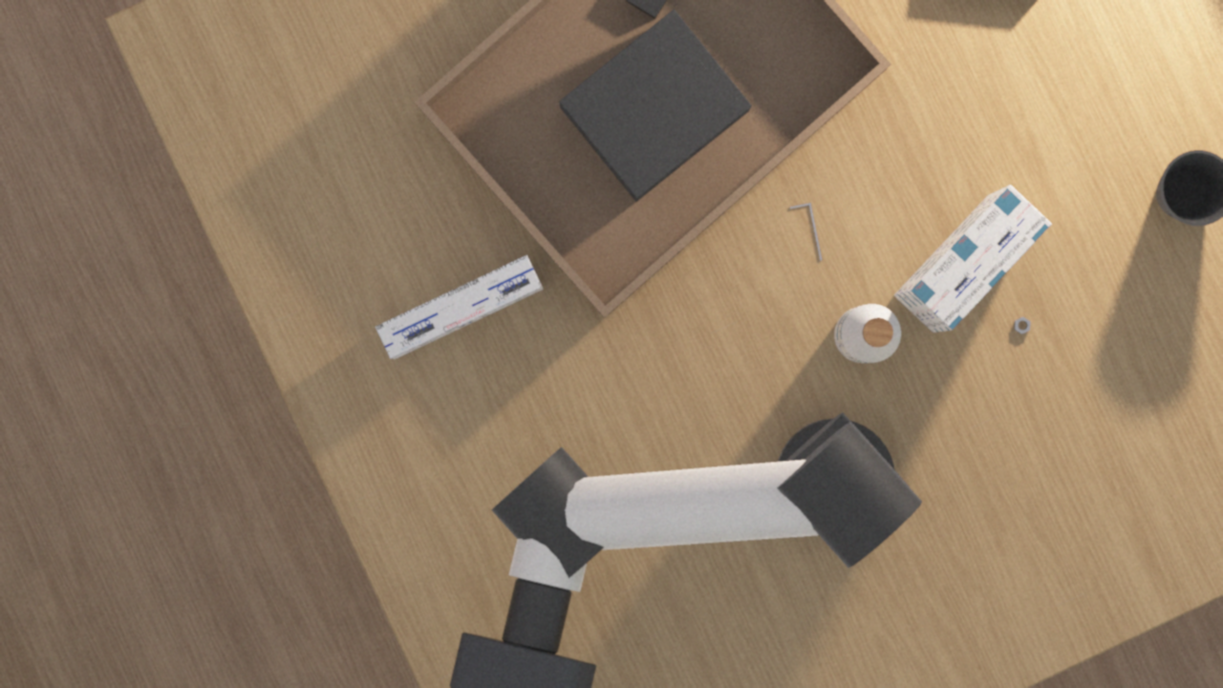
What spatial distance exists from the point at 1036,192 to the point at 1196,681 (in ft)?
3.157

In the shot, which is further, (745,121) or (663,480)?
(745,121)

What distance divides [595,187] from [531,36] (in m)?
0.175

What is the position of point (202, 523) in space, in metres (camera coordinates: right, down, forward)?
(-0.515, 0.225, 4.628)

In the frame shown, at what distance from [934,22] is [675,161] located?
33.3 centimetres

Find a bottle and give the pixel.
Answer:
(868, 333)

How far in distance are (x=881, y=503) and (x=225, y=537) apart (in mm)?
1346

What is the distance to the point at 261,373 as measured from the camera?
182.26 inches

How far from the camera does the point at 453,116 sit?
3.916 m

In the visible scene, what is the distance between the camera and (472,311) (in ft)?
12.566

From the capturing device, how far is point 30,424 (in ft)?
15.186

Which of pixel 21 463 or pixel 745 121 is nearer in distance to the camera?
pixel 745 121

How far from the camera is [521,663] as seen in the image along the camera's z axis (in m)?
3.692

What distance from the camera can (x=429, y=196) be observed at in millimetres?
3918

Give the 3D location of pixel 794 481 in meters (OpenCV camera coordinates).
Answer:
(0.175, 0.131, 3.518)

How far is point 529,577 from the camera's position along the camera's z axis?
3.696 meters

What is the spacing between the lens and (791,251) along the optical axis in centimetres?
391.8

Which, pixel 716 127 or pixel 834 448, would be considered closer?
pixel 834 448
